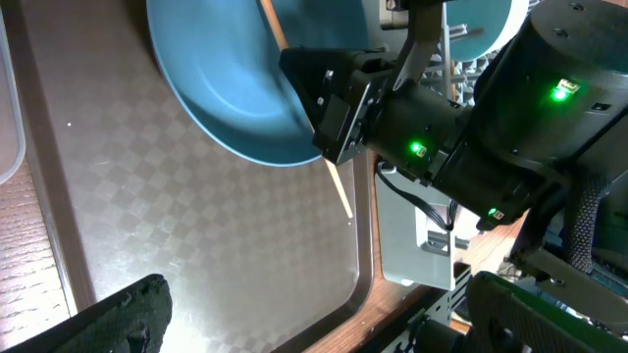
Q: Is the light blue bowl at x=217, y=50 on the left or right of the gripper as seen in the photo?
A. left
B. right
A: A
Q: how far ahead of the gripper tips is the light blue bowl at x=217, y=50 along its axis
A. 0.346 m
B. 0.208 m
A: B
